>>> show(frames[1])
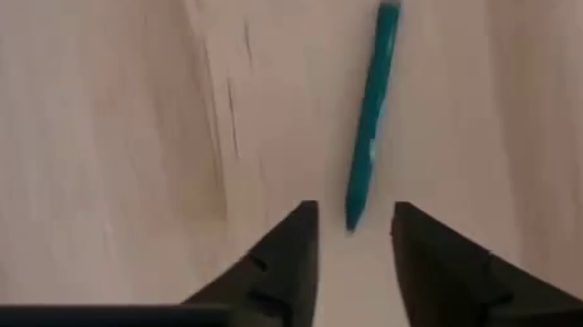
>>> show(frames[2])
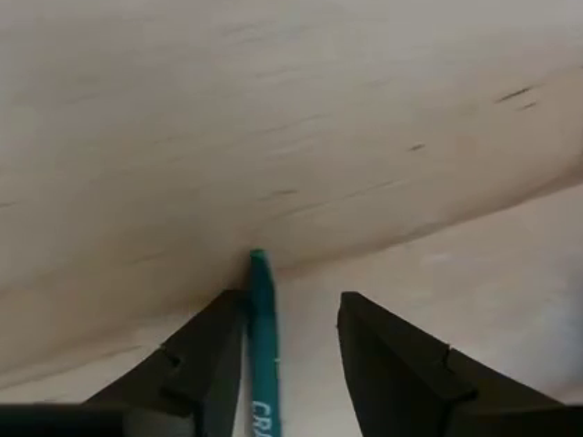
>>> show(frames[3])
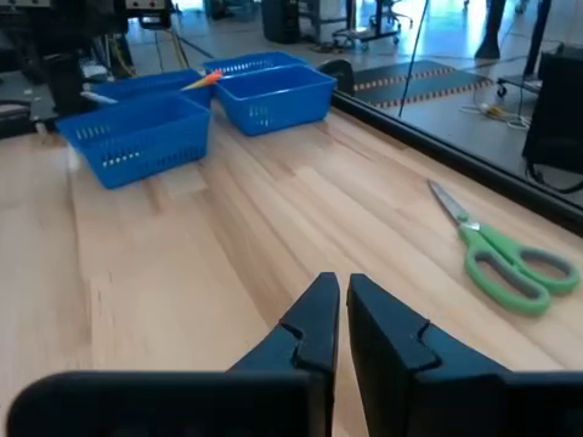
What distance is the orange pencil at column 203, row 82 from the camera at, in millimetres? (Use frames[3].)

557 mm

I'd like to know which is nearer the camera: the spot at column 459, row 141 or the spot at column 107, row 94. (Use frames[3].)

the spot at column 107, row 94

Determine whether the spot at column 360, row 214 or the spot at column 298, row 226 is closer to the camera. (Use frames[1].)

the spot at column 298, row 226

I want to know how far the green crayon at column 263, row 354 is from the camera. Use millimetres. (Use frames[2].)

102 mm

